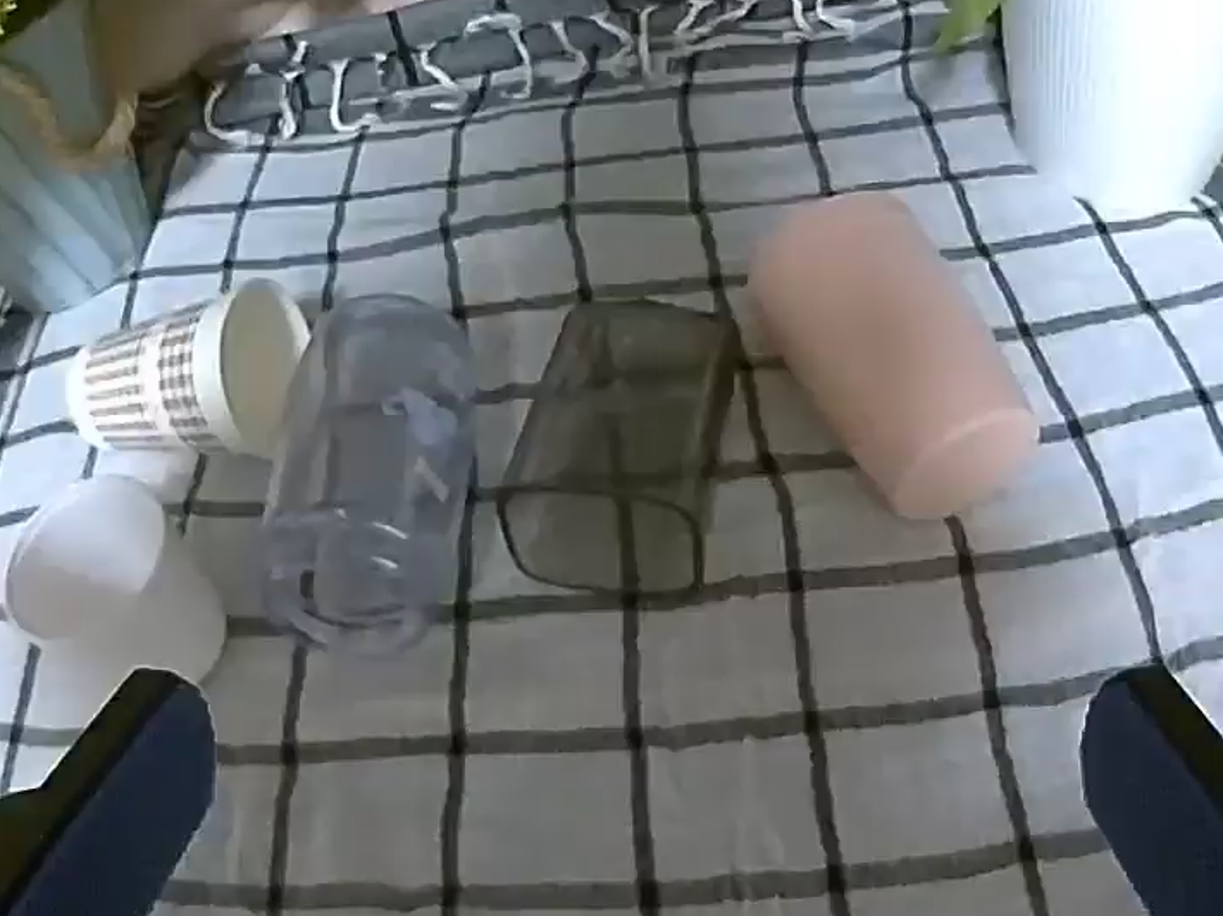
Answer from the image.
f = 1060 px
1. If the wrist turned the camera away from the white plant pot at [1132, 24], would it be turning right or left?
Left.
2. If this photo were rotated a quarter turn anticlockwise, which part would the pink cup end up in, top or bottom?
Top.
